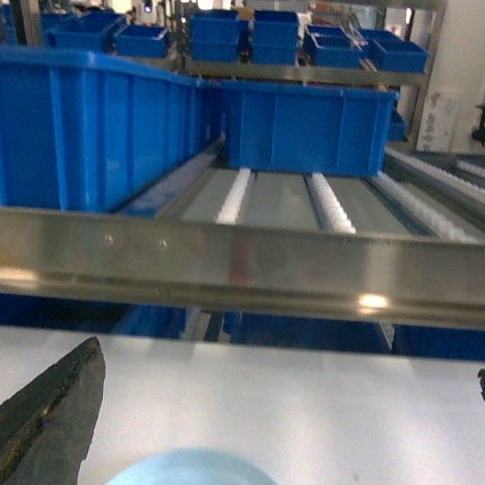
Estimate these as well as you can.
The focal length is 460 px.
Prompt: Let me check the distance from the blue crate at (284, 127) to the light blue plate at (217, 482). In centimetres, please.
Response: 69.7 centimetres or so.

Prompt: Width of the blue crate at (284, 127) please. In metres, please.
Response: Maybe 0.167 metres.

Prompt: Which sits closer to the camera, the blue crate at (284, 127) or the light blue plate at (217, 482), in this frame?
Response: That's the light blue plate.

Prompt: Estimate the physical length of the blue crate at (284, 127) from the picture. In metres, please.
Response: Somewhere around 0.328 metres.

